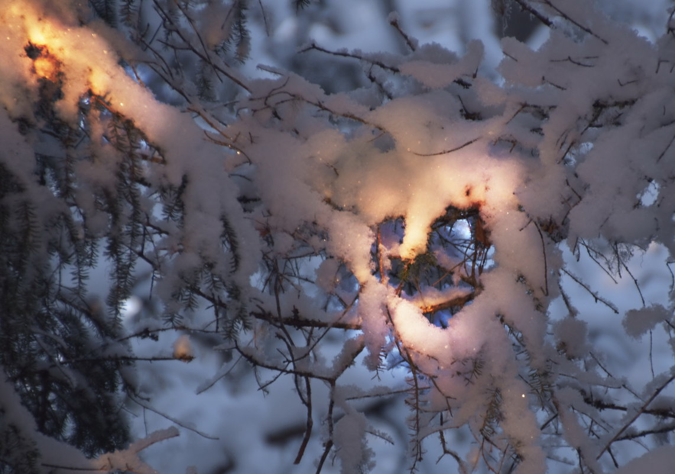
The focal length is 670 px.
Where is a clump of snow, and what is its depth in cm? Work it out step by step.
Position in the image: (645, 319)
Edge pixels: (623, 327), (671, 310)
Apparent size = sqrt((671 - 623)^2 + (327 - 310)^2) = 51 px
Physical size: about 7.5 cm
Distance from the camera = focal length * physical size / apparent size = 670 * 7.5 / 51 = 98.5 cm
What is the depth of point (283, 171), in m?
1.032
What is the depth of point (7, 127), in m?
0.871
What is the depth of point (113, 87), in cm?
89.1
